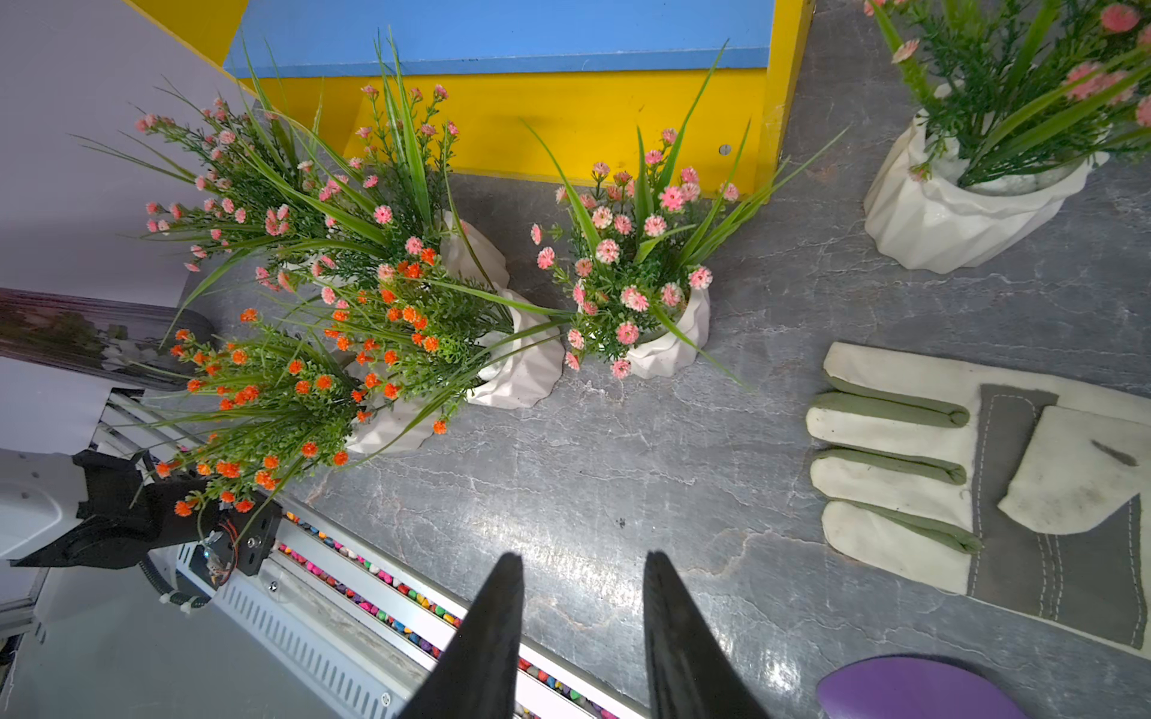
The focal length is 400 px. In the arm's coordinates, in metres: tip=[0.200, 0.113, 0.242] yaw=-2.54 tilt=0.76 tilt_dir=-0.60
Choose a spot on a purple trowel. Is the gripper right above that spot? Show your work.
Purple trowel: at (885, 687)
Going straight down, the gripper lands at: (677, 493)
Gap right in the picture: about 0.118 m
Gap up in the picture: about -0.100 m
Picture right, in the arm's axes = (cos(yaw), sin(yaw)) = (cos(-2.54), sin(-2.54)) = (-0.824, -0.566)
Picture up, in the arm's axes = (-sin(yaw), cos(yaw)) = (0.566, -0.824)
Move = gap right * picture right + gap up * picture up = 0.118 * (-0.824, -0.566) + (-0.100) * (0.566, -0.824) = (-0.154, 0.016) m
Goal = tip + move = (0.200, 0.113) + (-0.154, 0.016) = (0.046, 0.129) m
Distance to move = sqrt((-0.154)^2 + 0.016^2) = 0.155 m
Lined up (within 0.02 m)? 0.155 >= 0.02, so no
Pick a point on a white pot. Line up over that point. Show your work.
White pot: at (661, 355)
Going straight down, the gripper lands at: (677, 493)
Gap right in the picture: about 0.000 m
Gap up in the picture: about 0.086 m
Picture right, in the arm's axes = (cos(yaw), sin(yaw)) = (cos(-2.54), sin(-2.54)) = (-0.824, -0.566)
Picture up, in the arm's axes = (-sin(yaw), cos(yaw)) = (0.566, -0.824)
Move = gap right * picture right + gap up * picture up = 0.000 * (-0.824, -0.566) + 0.086 * (0.566, -0.824) = (0.049, -0.071) m
Goal = tip + move = (0.200, 0.113) + (0.049, -0.071) = (0.249, 0.042) m
Distance to move = sqrt(0.049^2 + (-0.071)^2) = 0.086 m
Lined up before moving (within 0.02 m)? 0.086 >= 0.02, so no
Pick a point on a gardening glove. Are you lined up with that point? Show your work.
Gardening glove: at (981, 475)
Going straight down, the gripper lands at: (677, 493)
Gap right in the picture: about 0.183 m
Gap up in the picture: about 0.017 m
Picture right, in the arm's axes = (cos(yaw), sin(yaw)) = (cos(-2.54), sin(-2.54)) = (-0.824, -0.566)
Picture up, in the arm's axes = (-sin(yaw), cos(yaw)) = (0.566, -0.824)
Move = gap right * picture right + gap up * picture up = 0.183 * (-0.824, -0.566) + 0.017 * (0.566, -0.824) = (-0.141, -0.118) m
Goal = tip + move = (0.200, 0.113) + (-0.141, -0.118) = (0.059, -0.005) m
Distance to move = sqrt((-0.141)^2 + (-0.118)^2) = 0.184 m
Lined up (within 0.02 m)? 0.184 >= 0.02, so no
